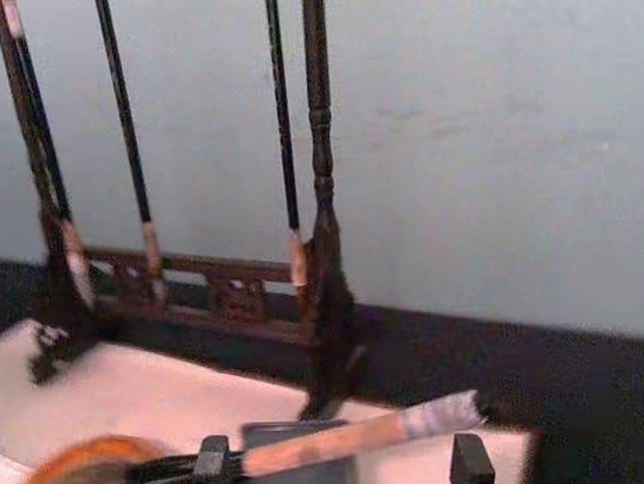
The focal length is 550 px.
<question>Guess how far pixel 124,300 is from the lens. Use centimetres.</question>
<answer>45.4cm.</answer>
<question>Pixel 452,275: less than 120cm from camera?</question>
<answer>Yes.</answer>
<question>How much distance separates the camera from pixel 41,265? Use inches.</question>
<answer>29.1in.</answer>
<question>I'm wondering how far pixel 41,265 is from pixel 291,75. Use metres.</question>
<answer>0.460m.</answer>
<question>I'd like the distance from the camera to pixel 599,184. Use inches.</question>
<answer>16.8in.</answer>
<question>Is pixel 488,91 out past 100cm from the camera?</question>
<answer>No.</answer>
